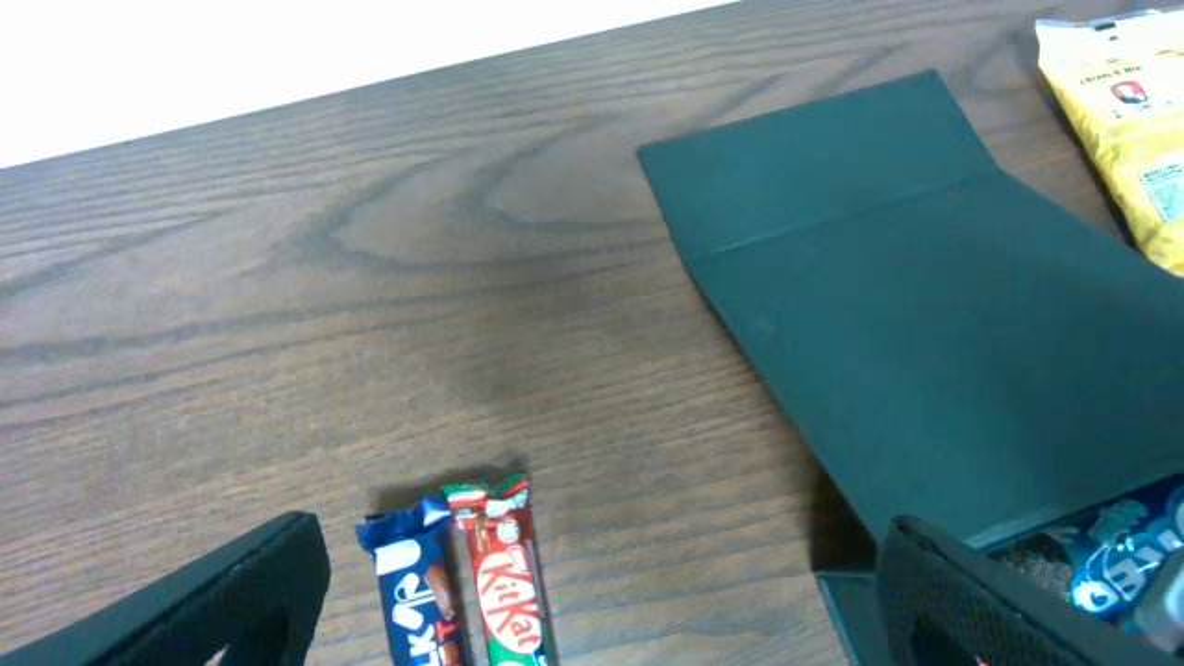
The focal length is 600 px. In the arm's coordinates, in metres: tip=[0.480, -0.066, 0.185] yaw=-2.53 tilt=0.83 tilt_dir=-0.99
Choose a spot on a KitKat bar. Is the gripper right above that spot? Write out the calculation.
KitKat bar: pixel (491, 509)
Going straight down, the gripper lands at: (578, 561)
Gap right in the picture ≈ -0.039 m
Gap up in the picture ≈ 0.021 m
Picture right, in the arm's axes = (cos(yaw), sin(yaw)) = (cos(-2.53), sin(-2.53)) = (-0.819, -0.574)
Picture up, in the arm's axes = (-sin(yaw), cos(yaw)) = (0.574, -0.819)
Move = gap right × picture right + gap up × picture up = -0.039 × (-0.819, -0.574) + 0.021 × (0.574, -0.819) = (0.044, 0.005) m
Target = tip + move = (0.480, -0.066) + (0.044, 0.005) = (0.524, -0.061) m
Distance to move = √(0.044² + 0.005²) = 0.044 m
Lined up (within 0.02 m)? 0.044 ≥ 0.02, so no
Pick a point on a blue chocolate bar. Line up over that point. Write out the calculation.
Blue chocolate bar: pixel (404, 535)
Going straight down, the gripper lands at: (578, 561)
Gap right in the picture ≈ -0.076 m
Gap up in the picture ≈ 0.010 m
Picture right, in the arm's axes = (cos(yaw), sin(yaw)) = (cos(-2.53), sin(-2.53)) = (-0.819, -0.574)
Picture up, in the arm's axes = (-sin(yaw), cos(yaw)) = (0.574, -0.819)
Move = gap right × picture right + gap up × picture up = -0.076 × (-0.819, -0.574) + 0.010 × (0.574, -0.819) = (0.068, 0.035) m
Target = tip + move = (0.480, -0.066) + (0.068, 0.035) = (0.548, -0.031) m
Distance to move = √(0.068² + 0.035²) = 0.076 m
Lined up before the move (within 0.02 m)? 0.076 ≥ 0.02, so no
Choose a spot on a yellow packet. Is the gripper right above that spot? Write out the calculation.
Yellow packet: pixel (1112, 58)
Going straight down, the gripper lands at: (578, 561)
Gap right in the picture ≈ 0.311 m
Gap up in the picture ≈ 0.279 m
Picture right, in the arm's axes = (cos(yaw), sin(yaw)) = (cos(-2.53), sin(-2.53)) = (-0.819, -0.574)
Picture up, in the arm's axes = (-sin(yaw), cos(yaw)) = (0.574, -0.819)
Move = gap right × picture right + gap up × picture up = 0.311 × (-0.819, -0.574) + 0.279 × (0.574, -0.819) = (-0.095, -0.407) m
Target = tip + move = (0.480, -0.066) + (-0.095, -0.407) = (0.385, -0.473) m
Distance to move = √((-0.095)² + (-0.407)²) = 0.418 m
Lined up (within 0.02 m)? 0.418 ≥ 0.02, so no
